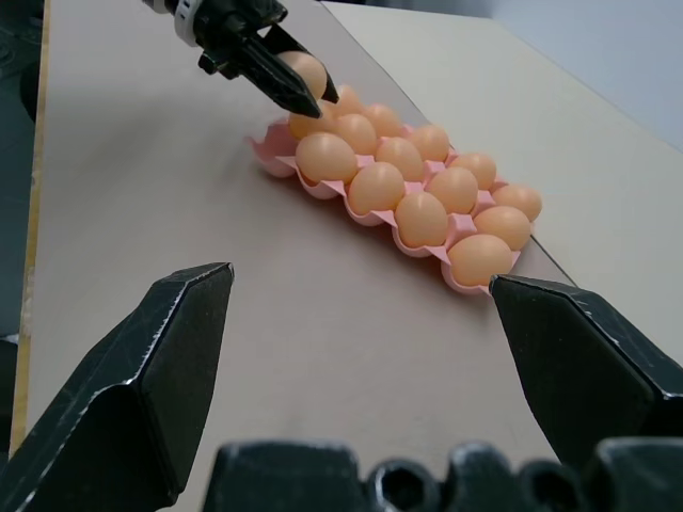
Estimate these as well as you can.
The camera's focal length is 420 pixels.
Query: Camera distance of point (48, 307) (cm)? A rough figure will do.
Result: 23 centimetres
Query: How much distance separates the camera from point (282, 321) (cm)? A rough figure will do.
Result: 26 centimetres
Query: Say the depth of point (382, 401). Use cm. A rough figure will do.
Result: 24 centimetres
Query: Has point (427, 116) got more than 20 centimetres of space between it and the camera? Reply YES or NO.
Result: YES
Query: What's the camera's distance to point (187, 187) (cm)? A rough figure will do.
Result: 32 centimetres
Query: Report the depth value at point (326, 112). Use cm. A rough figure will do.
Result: 37 centimetres
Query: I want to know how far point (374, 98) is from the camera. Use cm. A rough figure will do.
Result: 50 centimetres
